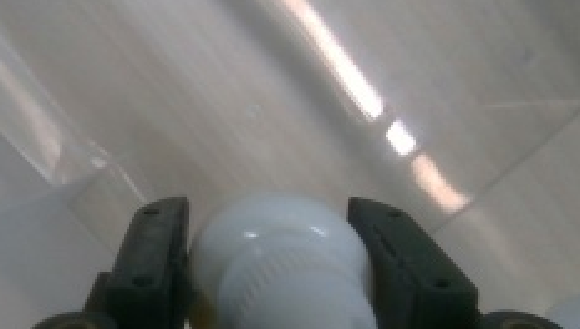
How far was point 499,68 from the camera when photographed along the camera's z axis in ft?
0.629

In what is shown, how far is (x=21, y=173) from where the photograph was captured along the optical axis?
174 mm

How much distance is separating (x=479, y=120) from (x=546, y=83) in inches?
0.97

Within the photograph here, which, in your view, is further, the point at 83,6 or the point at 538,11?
the point at 538,11

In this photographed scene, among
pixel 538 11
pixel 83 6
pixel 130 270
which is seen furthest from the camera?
pixel 538 11

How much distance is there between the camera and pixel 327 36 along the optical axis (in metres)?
0.183

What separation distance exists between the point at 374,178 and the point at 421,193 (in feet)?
0.057

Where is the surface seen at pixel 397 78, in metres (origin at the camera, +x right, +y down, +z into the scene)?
(0.034, -0.028, 0.188)

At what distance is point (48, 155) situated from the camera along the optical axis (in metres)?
0.175

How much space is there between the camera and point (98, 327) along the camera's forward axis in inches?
2.64

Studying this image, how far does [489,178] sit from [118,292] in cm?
15.5

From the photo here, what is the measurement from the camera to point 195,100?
17.9 centimetres

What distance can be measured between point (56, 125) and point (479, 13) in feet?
0.471

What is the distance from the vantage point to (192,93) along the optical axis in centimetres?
17.9

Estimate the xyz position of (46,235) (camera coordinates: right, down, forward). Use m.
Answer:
(-0.085, 0.024, 0.178)

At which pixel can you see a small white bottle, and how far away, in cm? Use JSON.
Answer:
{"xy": [282, 305], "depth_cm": 7.4}

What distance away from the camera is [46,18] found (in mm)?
170

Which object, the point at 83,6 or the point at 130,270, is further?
the point at 83,6
